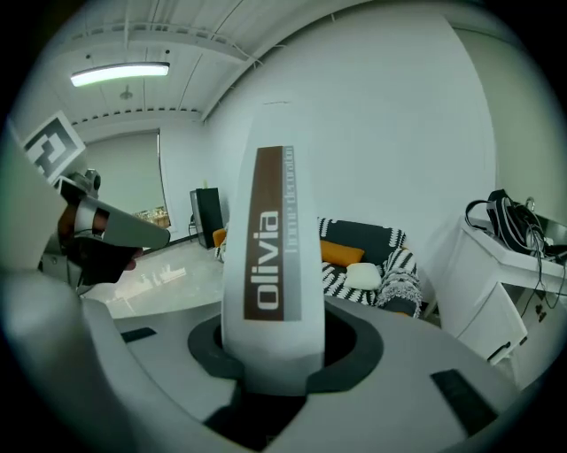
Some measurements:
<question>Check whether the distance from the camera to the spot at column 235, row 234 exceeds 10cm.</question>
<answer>No</answer>
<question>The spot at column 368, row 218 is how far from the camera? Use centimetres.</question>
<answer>90</answer>
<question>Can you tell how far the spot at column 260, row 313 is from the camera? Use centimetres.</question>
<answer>6</answer>
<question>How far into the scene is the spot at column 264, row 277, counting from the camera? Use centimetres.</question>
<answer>7</answer>
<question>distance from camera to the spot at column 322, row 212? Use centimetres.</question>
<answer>116</answer>
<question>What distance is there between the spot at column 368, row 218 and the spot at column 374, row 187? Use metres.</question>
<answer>0.23</answer>
